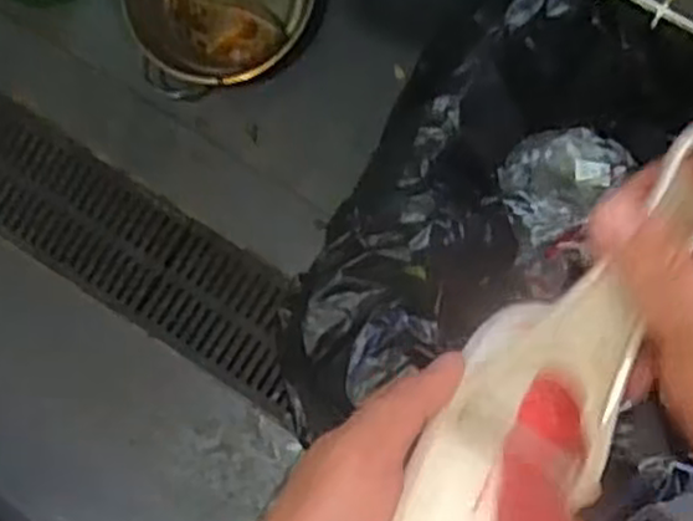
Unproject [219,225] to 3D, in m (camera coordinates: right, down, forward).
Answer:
(-0.212, -0.056, 1.472)

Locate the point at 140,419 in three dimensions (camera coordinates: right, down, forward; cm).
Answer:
(-33.2, 25.7, 140.1)

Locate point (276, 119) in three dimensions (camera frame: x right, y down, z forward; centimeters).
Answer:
(-11.6, -22.9, 147.6)

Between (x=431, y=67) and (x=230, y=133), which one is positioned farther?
(x=230, y=133)

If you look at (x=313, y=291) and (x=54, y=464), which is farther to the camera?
(x=54, y=464)

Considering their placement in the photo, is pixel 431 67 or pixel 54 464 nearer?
pixel 431 67

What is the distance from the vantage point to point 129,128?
147.3cm

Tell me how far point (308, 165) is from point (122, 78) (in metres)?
0.335

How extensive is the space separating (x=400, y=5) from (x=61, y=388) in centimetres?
81.6

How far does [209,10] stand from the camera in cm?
149.1

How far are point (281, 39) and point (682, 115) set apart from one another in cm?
75.2

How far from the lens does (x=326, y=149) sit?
1467 mm

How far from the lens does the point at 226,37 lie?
1.481 meters

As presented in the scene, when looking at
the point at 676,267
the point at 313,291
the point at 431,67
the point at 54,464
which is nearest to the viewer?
the point at 676,267

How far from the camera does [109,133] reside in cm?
148.6

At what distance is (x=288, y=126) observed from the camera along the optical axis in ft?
4.831

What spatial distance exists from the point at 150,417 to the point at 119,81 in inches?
21.72

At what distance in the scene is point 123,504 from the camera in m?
1.375

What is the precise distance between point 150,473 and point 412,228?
0.754 metres

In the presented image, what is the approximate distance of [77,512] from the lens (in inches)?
54.72

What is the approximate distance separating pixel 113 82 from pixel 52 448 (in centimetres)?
61.0

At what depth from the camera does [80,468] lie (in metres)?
1.401

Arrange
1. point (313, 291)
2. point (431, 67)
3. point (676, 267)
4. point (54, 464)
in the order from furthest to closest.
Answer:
1. point (54, 464)
2. point (431, 67)
3. point (313, 291)
4. point (676, 267)
